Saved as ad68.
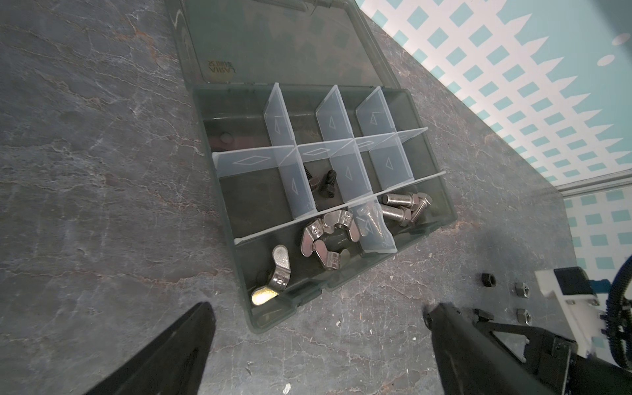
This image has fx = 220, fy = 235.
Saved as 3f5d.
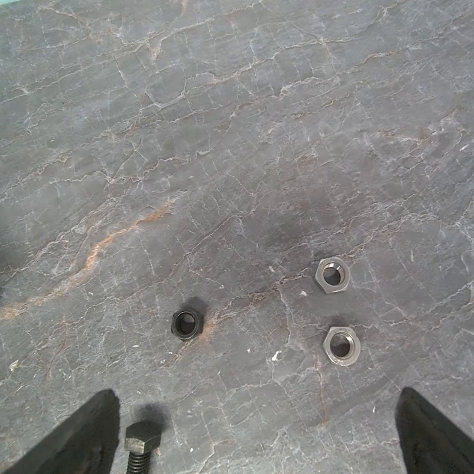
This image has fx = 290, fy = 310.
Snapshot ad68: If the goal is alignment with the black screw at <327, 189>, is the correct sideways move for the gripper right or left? right
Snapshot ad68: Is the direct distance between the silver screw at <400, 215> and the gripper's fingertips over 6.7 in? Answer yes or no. Yes
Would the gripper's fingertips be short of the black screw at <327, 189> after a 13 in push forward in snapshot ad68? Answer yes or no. No
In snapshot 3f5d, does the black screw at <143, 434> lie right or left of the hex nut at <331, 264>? left
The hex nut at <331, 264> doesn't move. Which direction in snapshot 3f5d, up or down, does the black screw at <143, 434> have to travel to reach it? up
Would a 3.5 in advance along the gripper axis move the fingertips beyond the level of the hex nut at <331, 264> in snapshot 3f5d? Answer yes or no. No
